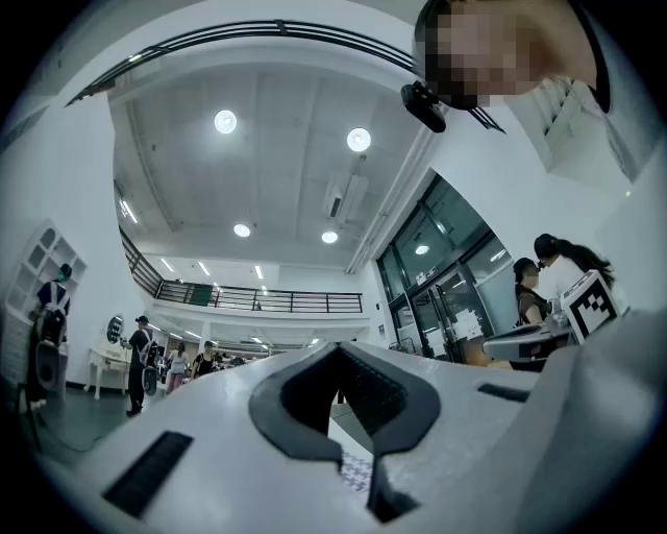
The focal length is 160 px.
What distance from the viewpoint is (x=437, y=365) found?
61mm

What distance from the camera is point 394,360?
0.073 metres

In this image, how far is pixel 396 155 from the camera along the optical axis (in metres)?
3.799

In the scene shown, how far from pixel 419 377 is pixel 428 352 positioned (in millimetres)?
5959

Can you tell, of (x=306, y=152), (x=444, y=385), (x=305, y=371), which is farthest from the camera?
(x=306, y=152)

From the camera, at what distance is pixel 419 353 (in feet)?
15.374

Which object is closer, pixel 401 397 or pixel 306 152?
pixel 401 397

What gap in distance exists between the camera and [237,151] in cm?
325.9

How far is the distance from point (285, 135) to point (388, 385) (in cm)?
475.5

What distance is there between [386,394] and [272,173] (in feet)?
16.769

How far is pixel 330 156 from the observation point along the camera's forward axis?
3791 mm

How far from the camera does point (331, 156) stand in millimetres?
3793

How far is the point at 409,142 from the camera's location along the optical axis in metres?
3.462

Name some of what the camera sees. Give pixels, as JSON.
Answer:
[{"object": "towel", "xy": [359, 472]}]

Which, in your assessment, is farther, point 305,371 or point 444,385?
point 305,371

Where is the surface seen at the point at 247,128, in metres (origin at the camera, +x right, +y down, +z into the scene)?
(-2.209, -3.400, 2.859)

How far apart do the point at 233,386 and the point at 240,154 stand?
5174 mm

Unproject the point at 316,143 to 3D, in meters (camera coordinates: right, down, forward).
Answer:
(-0.532, -3.158, 3.450)
